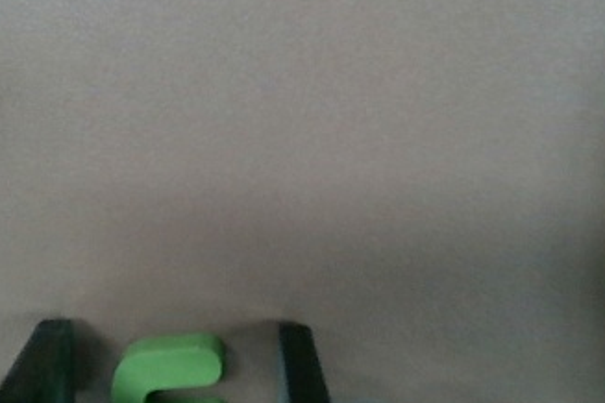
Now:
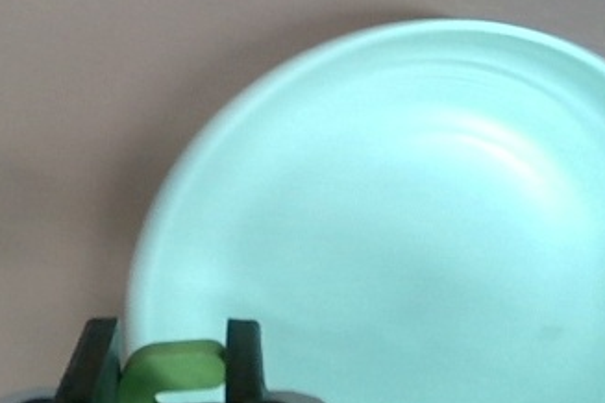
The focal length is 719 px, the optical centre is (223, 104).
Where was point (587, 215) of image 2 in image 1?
out of view
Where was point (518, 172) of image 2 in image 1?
out of view
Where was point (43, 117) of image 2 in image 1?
[476, 70]
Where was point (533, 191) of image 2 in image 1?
out of view
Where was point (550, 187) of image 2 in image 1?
out of view
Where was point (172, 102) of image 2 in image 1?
out of view
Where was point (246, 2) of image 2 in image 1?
out of view
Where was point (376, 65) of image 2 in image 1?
out of view
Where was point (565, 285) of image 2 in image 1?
out of view
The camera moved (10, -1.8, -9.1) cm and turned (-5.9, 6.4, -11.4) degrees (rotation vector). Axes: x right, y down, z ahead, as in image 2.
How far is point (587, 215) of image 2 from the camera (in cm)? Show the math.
Same point in image 1: out of view, so can't triangulate
Depth ≈ 25.3 cm
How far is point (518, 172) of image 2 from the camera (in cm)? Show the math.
Same point in image 1: out of view, so can't triangulate
Depth ≈ 25.0 cm
